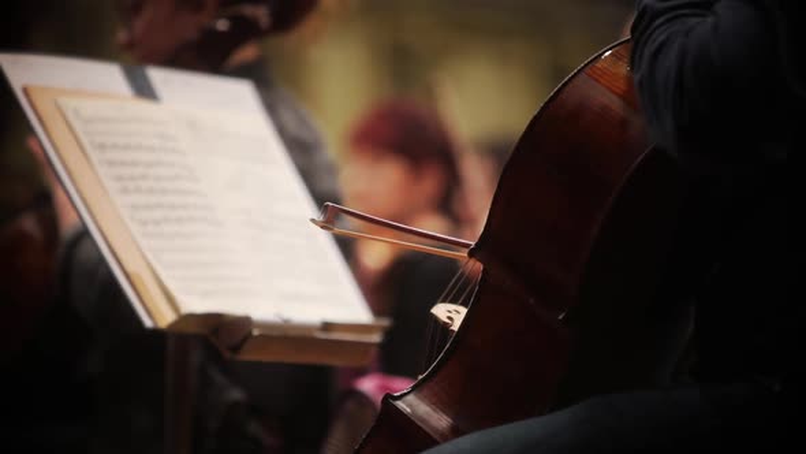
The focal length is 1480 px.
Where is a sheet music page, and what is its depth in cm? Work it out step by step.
Pixel: (217, 211)
Edges: (62, 99), (370, 320)
Span in the image = √((370 - 62)² + (320 - 99)²) = 379 px
Physical span ≈ 35.0 cm
Distance from the camera = focal length × physical span / span in the image = 1480 × 35.0 / 379 = 136.7 cm
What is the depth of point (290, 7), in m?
1.657
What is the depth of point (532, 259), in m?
1.074
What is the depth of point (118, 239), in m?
1.275
